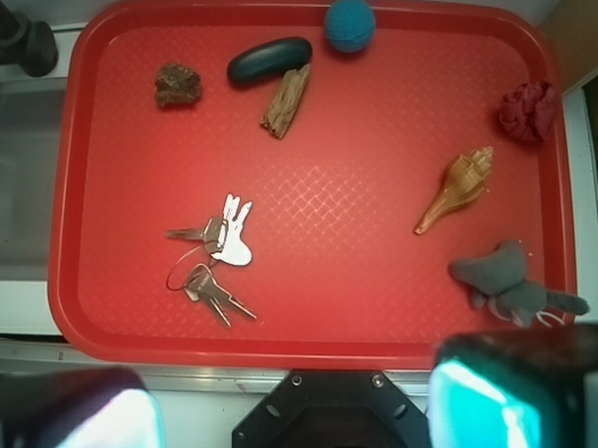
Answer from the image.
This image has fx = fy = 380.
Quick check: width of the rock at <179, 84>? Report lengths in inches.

Roughly 1.5 in

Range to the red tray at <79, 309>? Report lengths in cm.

Roughly 29.9 cm

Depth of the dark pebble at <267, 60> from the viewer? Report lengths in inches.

Roughly 11.9 in

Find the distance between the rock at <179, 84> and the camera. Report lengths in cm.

Roughly 30.1 cm

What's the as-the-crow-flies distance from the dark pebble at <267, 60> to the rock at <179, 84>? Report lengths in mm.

Roughly 75 mm

